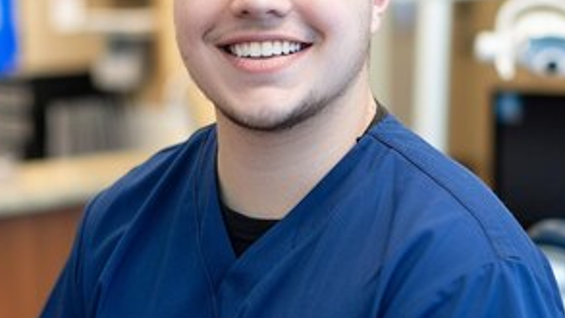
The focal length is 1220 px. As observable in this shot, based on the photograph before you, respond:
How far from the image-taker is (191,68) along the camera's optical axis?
1.17 metres

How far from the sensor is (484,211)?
1.12 m

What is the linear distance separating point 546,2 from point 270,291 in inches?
35.2

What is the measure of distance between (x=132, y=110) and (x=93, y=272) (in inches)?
124

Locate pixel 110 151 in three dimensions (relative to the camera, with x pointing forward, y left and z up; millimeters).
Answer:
(4423, 623, 28)

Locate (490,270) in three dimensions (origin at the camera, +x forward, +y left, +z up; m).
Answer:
(1.05, -0.18, -0.10)

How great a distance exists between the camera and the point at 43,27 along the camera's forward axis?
4486 millimetres

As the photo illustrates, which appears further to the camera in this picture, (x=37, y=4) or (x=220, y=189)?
(x=37, y=4)

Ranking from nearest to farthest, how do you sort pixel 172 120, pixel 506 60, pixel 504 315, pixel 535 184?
1. pixel 504 315
2. pixel 506 60
3. pixel 535 184
4. pixel 172 120

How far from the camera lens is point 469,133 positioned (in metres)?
8.19

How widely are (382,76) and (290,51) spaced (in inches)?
73.6

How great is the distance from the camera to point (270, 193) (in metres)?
1.21

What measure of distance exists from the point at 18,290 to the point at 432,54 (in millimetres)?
1231

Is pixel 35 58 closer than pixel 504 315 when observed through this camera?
No

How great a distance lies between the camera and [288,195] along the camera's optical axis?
1205mm

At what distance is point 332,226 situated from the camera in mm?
1156

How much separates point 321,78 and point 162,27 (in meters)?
2.88

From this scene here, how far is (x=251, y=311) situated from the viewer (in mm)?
1152

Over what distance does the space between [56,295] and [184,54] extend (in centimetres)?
39

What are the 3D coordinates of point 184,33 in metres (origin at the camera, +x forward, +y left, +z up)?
(1.17, 0.09, 0.12)

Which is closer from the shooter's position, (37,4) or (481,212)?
(481,212)

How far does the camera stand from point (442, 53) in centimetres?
204

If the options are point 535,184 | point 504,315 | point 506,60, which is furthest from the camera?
point 535,184
